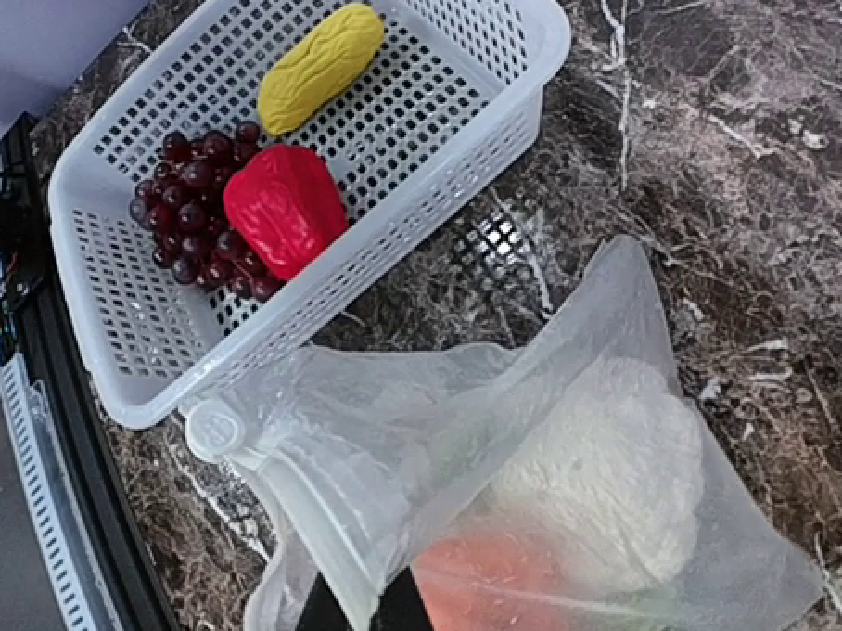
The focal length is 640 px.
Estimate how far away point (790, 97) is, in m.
0.326
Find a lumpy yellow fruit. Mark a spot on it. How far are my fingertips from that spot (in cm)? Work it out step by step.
Where the fingertips would meet: pixel (365, 562), depth ≈ 9.4 cm
Lumpy yellow fruit: pixel (340, 45), depth ≈ 45.0 cm
Ahead = object depth - fingertip depth = 45.0 - 9.4 = 35.6 cm
Right of the fingertips ≈ -1.7 cm
Down from the fingertips ≈ -19.4 cm
Total distance = √(ahead² + right² + down²) = √(35.6² + (-1.7)² + (-19.4)²) = 40.6 cm
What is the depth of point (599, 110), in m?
0.388
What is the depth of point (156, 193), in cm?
47.0
